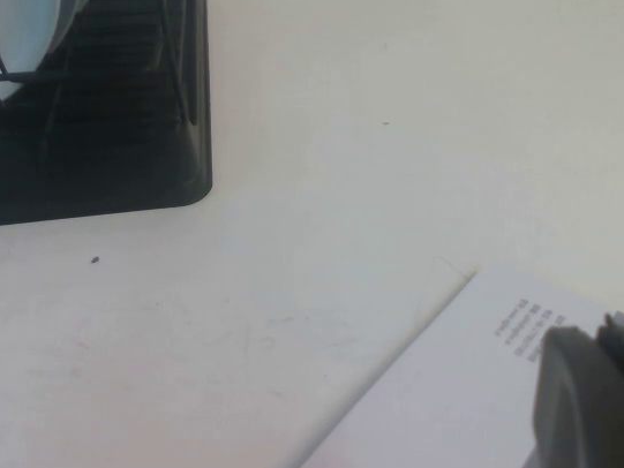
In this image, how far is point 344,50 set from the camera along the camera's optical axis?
473mm

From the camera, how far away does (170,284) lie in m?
0.316

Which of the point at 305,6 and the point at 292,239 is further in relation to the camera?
the point at 305,6

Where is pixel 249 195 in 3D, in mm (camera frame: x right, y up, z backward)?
(-32, 20, -362)

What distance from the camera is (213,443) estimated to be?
0.250 metres

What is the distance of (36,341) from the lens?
0.961 feet

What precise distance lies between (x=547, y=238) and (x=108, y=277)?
0.207m

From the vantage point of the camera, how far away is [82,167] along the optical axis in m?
0.369

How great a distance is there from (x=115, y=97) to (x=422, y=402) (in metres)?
0.264

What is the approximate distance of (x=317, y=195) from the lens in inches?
14.26

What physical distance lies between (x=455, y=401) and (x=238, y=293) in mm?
107

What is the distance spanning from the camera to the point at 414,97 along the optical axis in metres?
0.431

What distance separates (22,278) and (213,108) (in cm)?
15.8

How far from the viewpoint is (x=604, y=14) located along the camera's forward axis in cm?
49.5

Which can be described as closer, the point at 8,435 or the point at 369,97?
the point at 8,435

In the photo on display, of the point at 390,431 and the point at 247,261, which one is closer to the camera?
the point at 390,431

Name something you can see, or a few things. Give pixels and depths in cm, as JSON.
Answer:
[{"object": "white printed sheet", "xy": [446, 420], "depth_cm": 24.9}]

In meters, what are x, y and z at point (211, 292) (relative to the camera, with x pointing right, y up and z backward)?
(-0.045, -0.026, -0.311)
